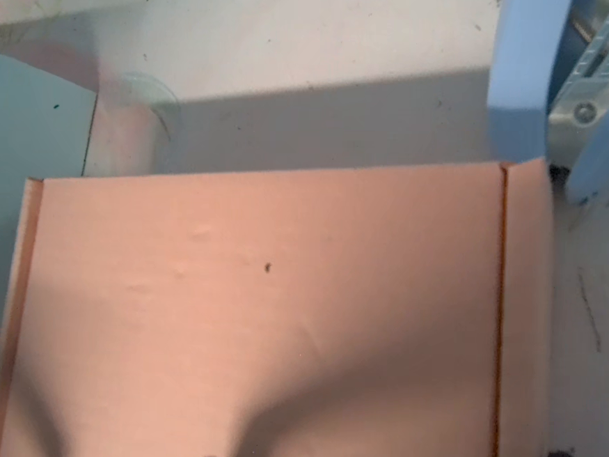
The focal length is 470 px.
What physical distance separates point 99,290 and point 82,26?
0.506 feet

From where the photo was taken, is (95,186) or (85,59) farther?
(85,59)

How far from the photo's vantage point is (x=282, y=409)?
10.0cm

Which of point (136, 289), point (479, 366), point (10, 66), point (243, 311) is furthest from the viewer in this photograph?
point (10, 66)

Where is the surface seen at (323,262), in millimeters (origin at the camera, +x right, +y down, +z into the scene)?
(5, 7, 98)

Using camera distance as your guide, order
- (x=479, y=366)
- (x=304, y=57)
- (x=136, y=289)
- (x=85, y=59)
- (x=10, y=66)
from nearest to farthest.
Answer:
(x=479, y=366), (x=136, y=289), (x=304, y=57), (x=10, y=66), (x=85, y=59)

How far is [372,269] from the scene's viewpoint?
92 mm

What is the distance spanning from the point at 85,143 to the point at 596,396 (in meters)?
0.211

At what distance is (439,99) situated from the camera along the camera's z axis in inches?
5.25

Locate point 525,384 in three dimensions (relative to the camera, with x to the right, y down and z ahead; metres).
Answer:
(0.037, 0.024, 0.074)

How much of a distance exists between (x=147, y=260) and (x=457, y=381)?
8.3cm

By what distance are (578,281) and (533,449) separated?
50mm

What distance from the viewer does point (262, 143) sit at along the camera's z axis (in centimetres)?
16.9

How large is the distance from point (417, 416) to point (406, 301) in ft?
0.063

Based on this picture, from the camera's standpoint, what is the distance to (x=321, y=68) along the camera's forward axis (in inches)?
6.26

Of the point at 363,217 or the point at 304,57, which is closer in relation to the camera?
the point at 363,217

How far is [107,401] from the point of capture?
0.425ft

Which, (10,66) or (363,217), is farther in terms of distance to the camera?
(10,66)

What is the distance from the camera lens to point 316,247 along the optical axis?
0.327 ft

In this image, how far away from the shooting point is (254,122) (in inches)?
6.78

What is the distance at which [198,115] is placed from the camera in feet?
0.618

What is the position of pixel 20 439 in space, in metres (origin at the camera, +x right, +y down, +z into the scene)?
(-0.077, 0.055, 0.148)

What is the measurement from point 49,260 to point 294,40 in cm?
10.1
